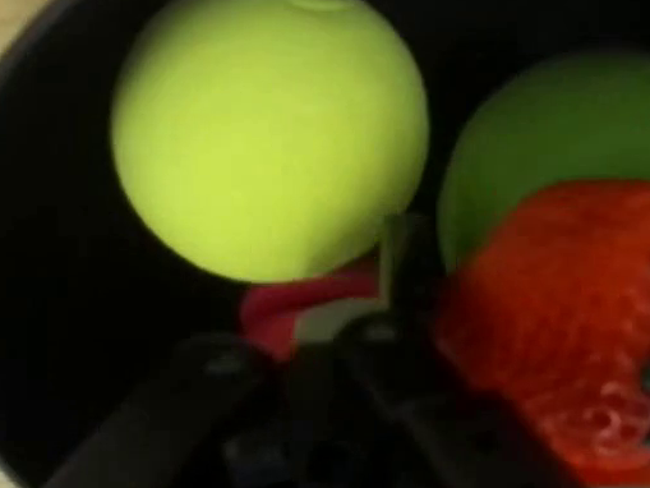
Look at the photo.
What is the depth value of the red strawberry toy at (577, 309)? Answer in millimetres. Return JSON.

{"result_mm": 134}

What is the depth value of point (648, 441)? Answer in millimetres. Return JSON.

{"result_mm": 132}

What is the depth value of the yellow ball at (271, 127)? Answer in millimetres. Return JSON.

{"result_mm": 171}

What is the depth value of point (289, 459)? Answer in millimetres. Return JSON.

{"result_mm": 116}

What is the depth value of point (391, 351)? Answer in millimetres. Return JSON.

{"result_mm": 119}

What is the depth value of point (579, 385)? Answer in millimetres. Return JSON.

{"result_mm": 132}

